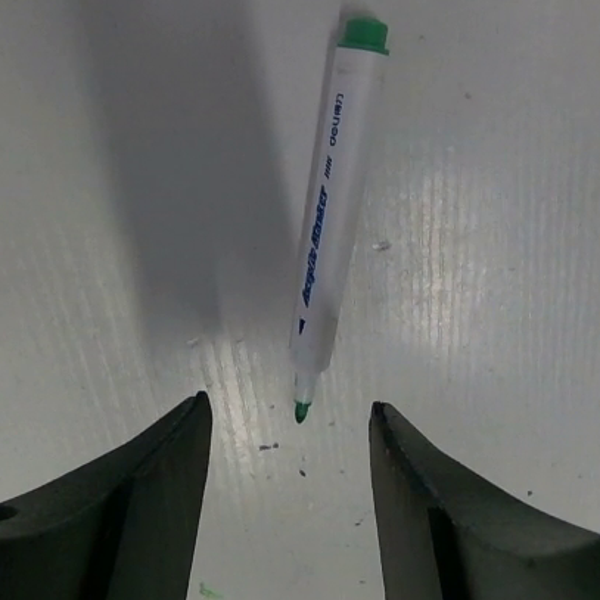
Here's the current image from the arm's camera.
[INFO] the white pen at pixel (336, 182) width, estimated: 0.013 m
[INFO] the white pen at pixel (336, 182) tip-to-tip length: 0.114 m
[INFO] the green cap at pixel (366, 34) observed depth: 0.137 m
